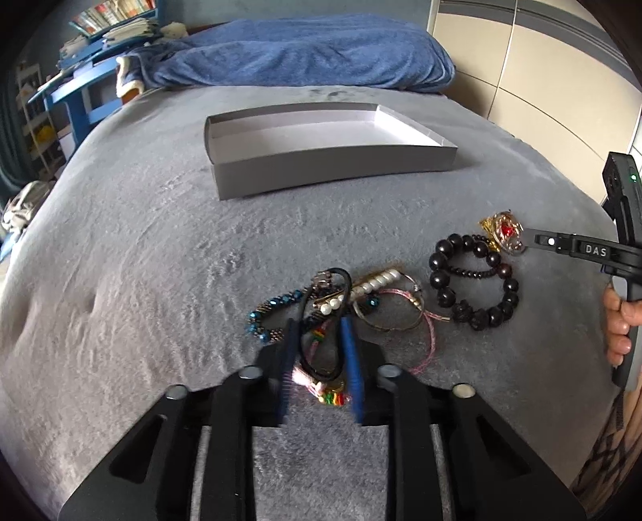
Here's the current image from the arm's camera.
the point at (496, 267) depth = 17.1 cm
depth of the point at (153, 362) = 10.9 cm
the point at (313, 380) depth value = 10.8 cm
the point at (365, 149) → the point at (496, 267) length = 15.9 cm
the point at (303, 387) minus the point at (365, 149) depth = -10.1 cm
